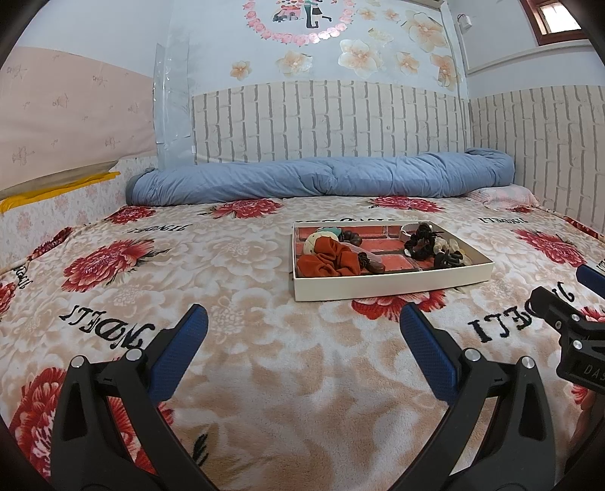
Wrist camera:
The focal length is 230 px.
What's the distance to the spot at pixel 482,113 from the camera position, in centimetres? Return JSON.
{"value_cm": 98.3}
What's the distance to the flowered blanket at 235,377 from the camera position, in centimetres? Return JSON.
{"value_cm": 17.7}
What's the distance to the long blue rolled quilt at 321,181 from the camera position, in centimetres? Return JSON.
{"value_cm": 90.2}
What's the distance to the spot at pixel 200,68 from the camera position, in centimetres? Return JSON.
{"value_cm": 105.1}
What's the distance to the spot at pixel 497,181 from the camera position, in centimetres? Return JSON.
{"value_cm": 79.1}
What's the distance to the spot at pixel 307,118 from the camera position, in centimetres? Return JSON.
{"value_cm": 119.4}
